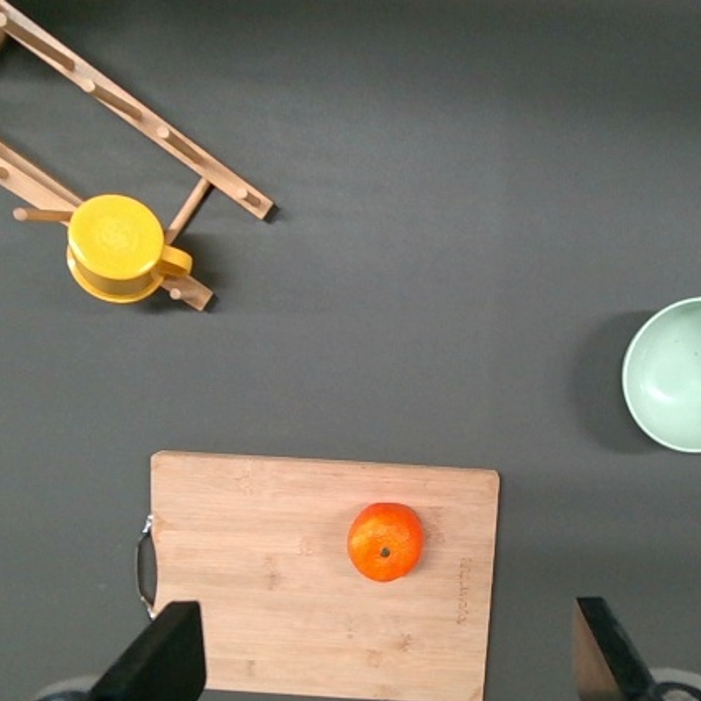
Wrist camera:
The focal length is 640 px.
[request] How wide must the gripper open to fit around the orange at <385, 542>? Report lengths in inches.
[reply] Looks like 2.6 in.
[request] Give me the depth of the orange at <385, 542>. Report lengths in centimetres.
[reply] The orange at <385, 542> sits about 55.3 cm away.
